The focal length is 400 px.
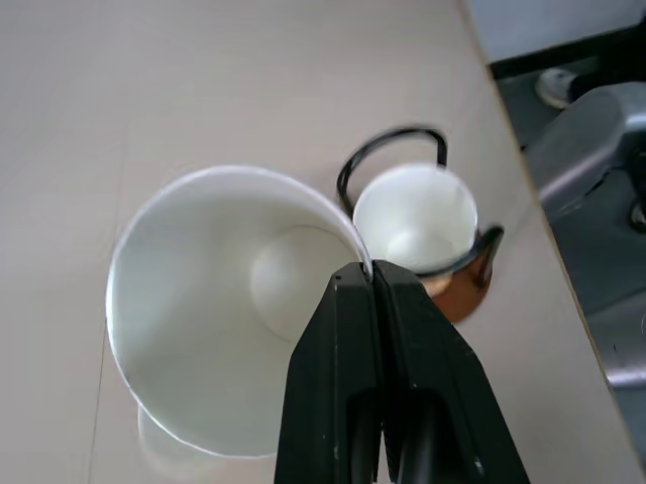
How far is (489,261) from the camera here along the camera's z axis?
1.001 feet

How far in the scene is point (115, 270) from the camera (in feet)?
0.362

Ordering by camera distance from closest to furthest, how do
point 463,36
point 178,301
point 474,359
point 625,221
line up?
point 474,359, point 178,301, point 463,36, point 625,221

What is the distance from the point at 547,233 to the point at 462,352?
0.288 metres

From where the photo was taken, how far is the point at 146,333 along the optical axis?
0.384ft

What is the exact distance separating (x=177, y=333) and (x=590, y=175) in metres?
0.469

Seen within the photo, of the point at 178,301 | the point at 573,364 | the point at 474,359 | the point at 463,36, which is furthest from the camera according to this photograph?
the point at 463,36

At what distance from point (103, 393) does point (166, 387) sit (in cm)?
31.7

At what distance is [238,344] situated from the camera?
0.494 ft

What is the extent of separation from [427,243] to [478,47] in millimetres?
221

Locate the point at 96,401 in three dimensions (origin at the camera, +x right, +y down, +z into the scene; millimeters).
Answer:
(-212, 149, 363)

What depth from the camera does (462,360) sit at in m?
0.063

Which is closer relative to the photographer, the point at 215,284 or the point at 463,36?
the point at 215,284

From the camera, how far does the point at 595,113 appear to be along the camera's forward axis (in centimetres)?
42.9

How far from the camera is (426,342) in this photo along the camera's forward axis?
65 mm

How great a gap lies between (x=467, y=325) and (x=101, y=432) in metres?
0.333

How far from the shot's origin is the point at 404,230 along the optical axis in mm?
298

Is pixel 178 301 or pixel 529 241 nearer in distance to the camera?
pixel 178 301

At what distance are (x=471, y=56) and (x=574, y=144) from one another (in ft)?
0.551

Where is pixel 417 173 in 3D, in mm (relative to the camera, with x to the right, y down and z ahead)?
(60, -45, 257)

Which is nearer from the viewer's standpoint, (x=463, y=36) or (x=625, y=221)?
(x=463, y=36)

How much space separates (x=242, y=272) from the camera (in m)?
0.164

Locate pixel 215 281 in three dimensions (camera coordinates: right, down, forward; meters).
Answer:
(-0.042, 0.015, 0.153)
